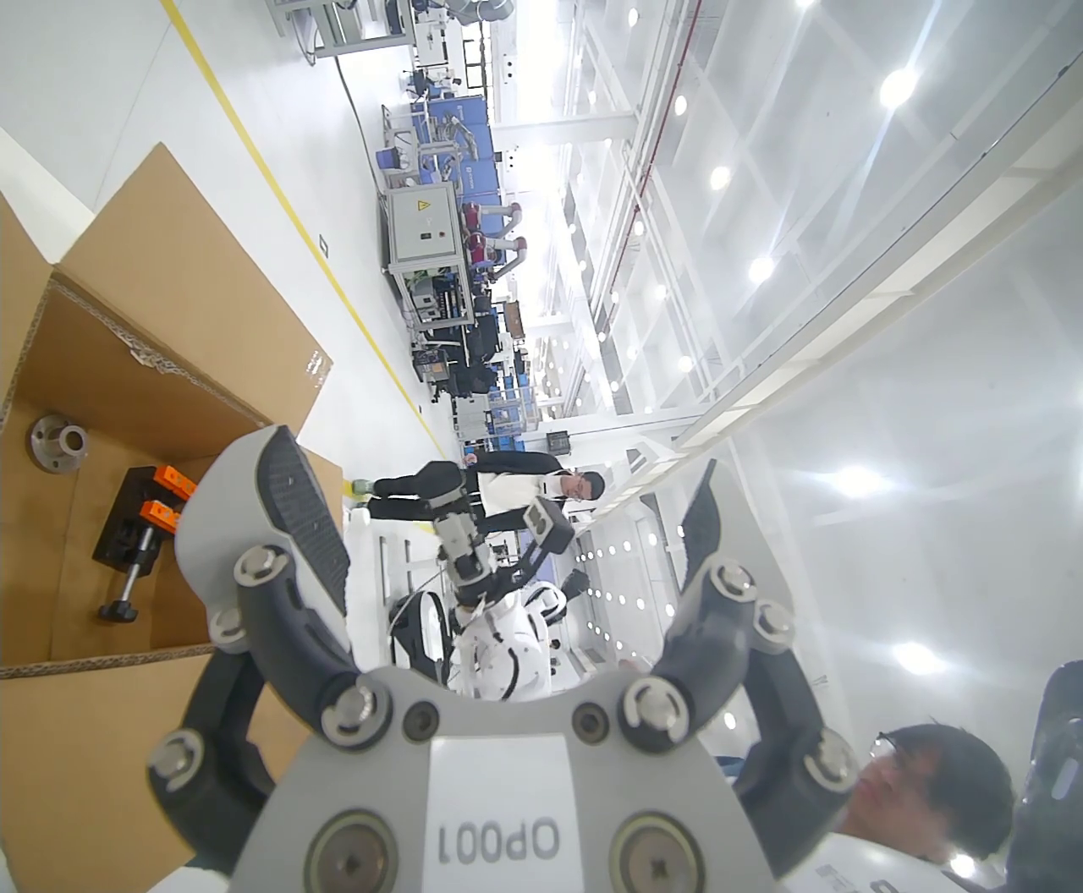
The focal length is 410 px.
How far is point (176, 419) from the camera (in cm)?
37.8
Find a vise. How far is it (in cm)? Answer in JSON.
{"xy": [140, 536], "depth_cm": 36.0}
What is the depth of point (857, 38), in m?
2.703
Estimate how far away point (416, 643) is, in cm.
230.4
